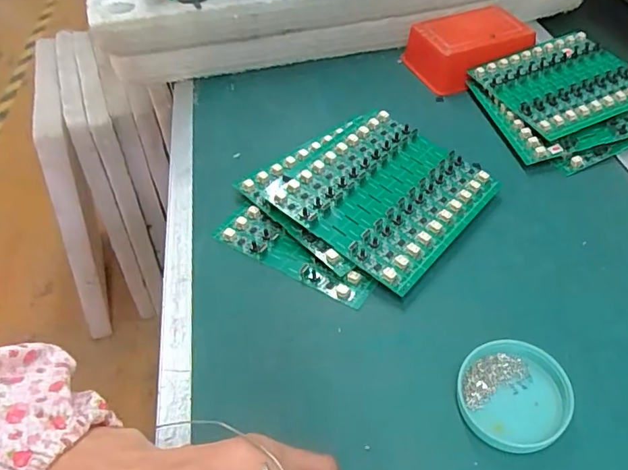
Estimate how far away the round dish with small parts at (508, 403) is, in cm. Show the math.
Edge pixels: (456, 396), (574, 396)
Physical size ≈ 6.9 cm
Size in pixels = 574 - 456 = 118 px
Focal length ≈ 500 px
Distance from the camera = focal length × physical size / size in pixels = 500 × 6.9 / 118 = 29.2 cm
